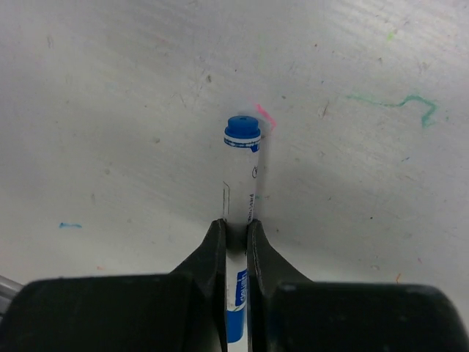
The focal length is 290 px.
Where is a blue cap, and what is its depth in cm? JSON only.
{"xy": [243, 127], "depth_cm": 11.9}
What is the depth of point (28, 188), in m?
0.167
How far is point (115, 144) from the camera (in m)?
0.143
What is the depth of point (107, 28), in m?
0.118
